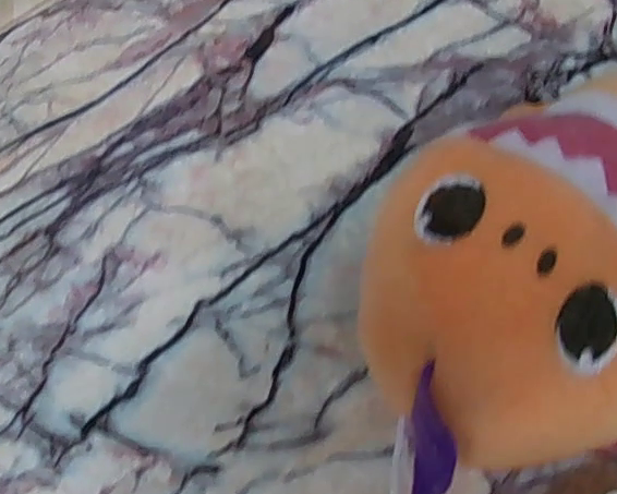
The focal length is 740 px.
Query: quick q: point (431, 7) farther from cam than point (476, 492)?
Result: Yes
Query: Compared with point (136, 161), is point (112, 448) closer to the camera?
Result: Yes
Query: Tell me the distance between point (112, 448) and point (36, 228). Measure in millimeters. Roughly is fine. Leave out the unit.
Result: 144
